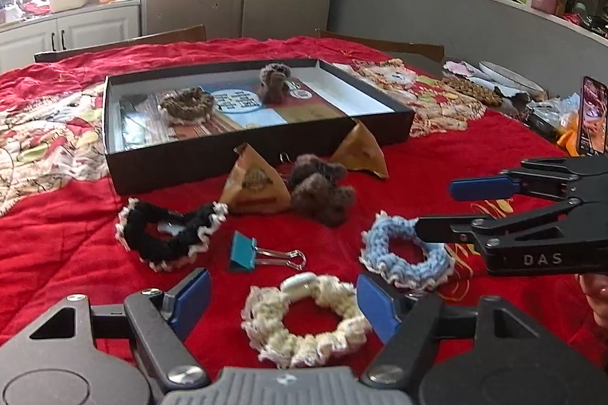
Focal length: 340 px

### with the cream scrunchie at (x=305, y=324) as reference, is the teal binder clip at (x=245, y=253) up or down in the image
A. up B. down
A.

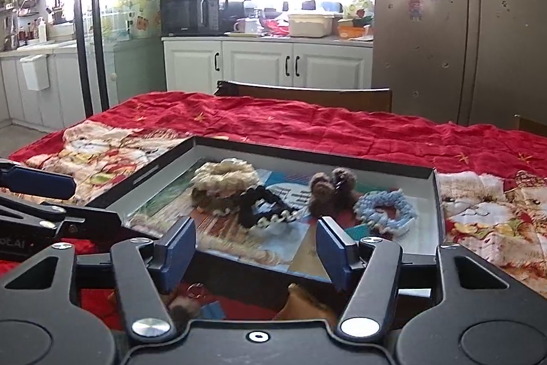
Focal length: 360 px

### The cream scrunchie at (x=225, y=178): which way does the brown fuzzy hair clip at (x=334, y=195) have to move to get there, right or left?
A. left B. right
A.

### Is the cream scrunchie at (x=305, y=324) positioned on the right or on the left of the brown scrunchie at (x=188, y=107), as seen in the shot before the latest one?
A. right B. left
A.

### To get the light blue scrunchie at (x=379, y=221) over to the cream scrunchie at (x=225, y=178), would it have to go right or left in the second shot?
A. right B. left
B.

